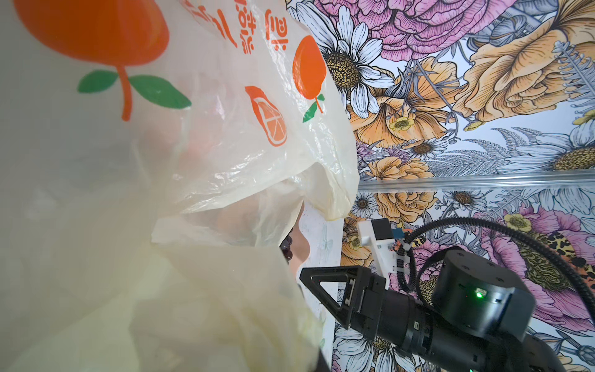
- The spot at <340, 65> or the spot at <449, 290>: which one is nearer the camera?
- the spot at <449, 290>
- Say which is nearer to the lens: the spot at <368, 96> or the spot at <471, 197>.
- the spot at <368, 96>
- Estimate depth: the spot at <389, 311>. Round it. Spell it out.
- twenty-five centimetres
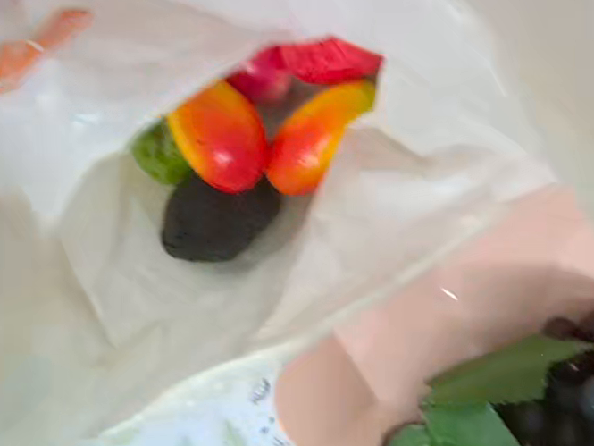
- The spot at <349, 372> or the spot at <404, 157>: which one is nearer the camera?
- the spot at <404, 157>
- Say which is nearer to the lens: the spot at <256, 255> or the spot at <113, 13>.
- the spot at <113, 13>
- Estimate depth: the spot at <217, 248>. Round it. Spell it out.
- thirty-nine centimetres
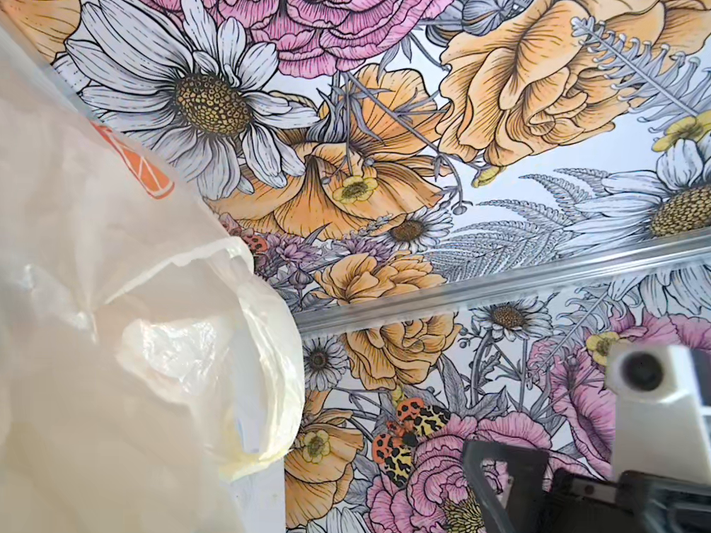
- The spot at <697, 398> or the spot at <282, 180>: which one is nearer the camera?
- the spot at <697, 398>
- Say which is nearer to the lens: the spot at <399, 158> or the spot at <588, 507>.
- the spot at <588, 507>
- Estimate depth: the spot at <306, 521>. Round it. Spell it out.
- eighty-nine centimetres
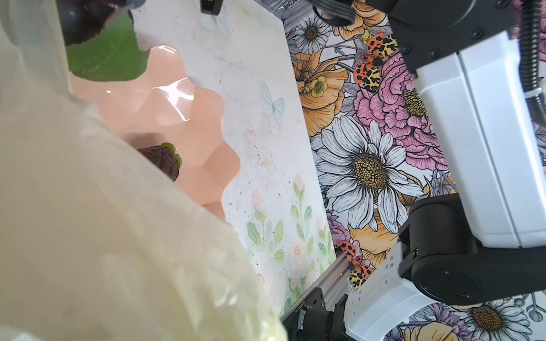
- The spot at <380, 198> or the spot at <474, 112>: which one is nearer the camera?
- the spot at <474, 112>
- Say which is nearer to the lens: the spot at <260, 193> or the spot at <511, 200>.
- the spot at <511, 200>
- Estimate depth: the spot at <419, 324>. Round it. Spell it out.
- seventy-five centimetres
